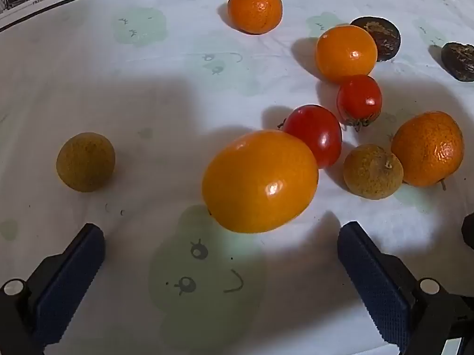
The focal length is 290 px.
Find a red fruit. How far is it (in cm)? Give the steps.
Position in the image: (315, 125)
Edges: (295, 109), (339, 155)
Span in pixels = sqrt((339 - 295)**2 + (155 - 109)**2) = 64 px
True span ~ 2.8 cm
Depth = focal length * true span / span in pixels = 290 * 2.8 / 64 = 12.7 cm
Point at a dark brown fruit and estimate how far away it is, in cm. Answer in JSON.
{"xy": [386, 34], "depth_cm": 17.0}
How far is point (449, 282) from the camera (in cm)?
9.3
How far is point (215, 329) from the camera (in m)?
0.09
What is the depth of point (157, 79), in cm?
17.1
